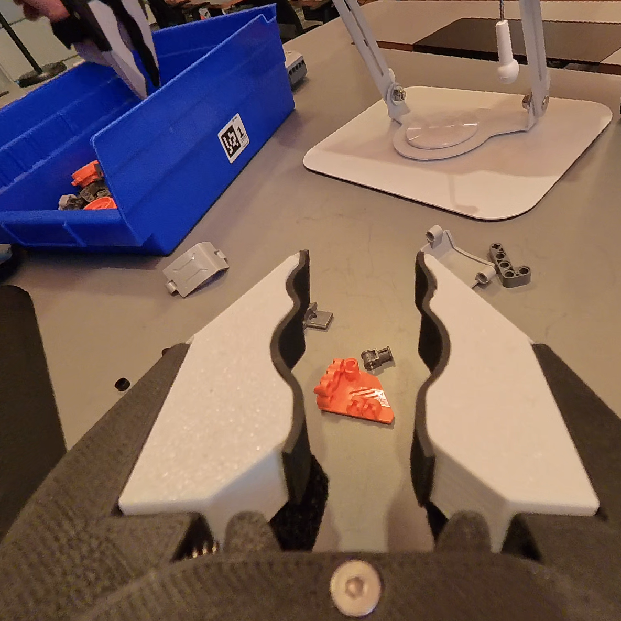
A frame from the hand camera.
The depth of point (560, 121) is 0.31m.
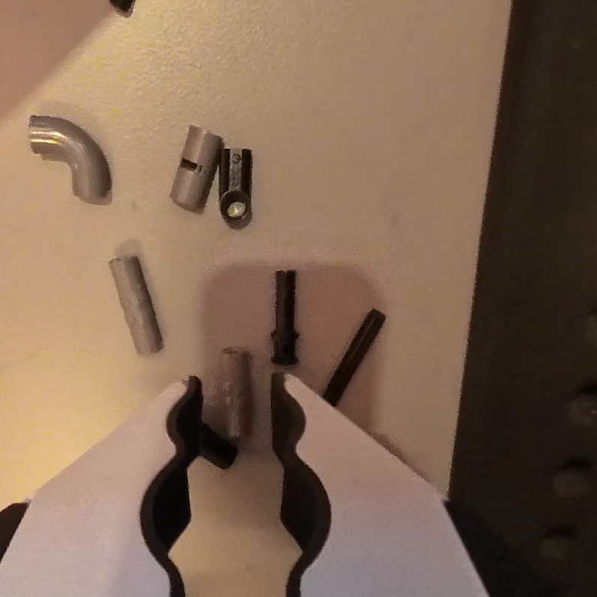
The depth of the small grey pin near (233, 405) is 0.16m.
